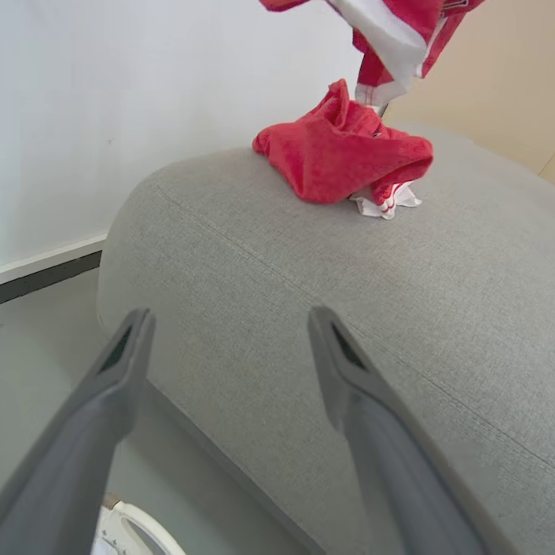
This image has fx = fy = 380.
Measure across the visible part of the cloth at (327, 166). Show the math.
Physical size ≈ 12.4 cm
Opposite edges: (297, 195), (379, 118)
Apparent size = √((379 − 297)² + (195 − 118)²) = 112 px
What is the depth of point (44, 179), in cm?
58.1
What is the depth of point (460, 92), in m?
1.058
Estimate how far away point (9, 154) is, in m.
0.515
